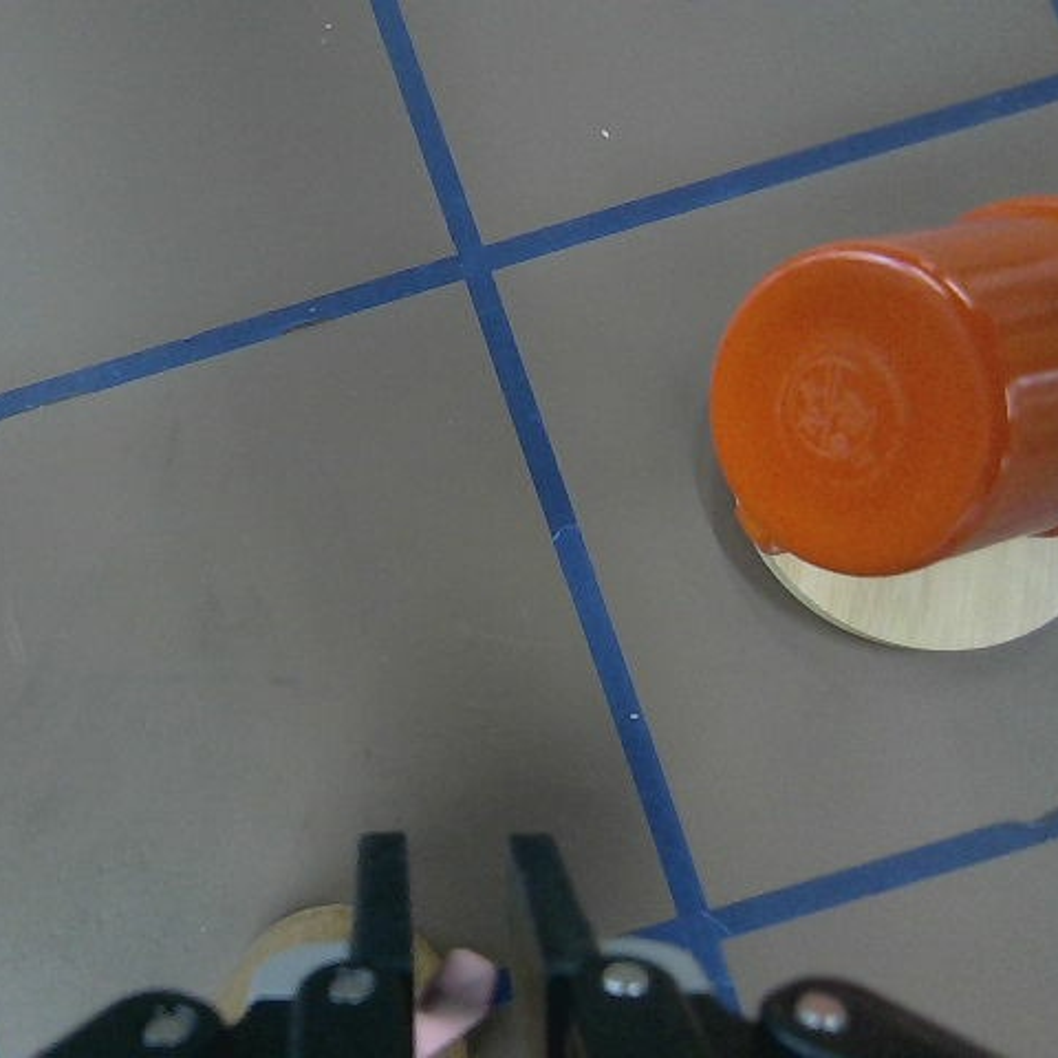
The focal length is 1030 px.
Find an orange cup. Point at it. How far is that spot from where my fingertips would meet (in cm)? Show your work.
Where the fingertips would meet: pixel (454, 898), depth ≈ 16.0 cm
Orange cup: pixel (895, 380), depth ≈ 18.9 cm
Forward = object depth - fingertip depth = 18.9 - 16.0 = 2.9 cm
Right of the fingertips ≈ 8.3 cm
Down from the fingertips ≈ -8.5 cm
Total distance = sqrt(forward^2 + right^2 + down^2) = sqrt(2.9^2 + 8.3^2 + (-8.5)^2) = 12.2 cm
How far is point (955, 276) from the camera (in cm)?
18.1
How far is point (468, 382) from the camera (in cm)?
36.3
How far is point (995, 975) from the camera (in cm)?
32.3
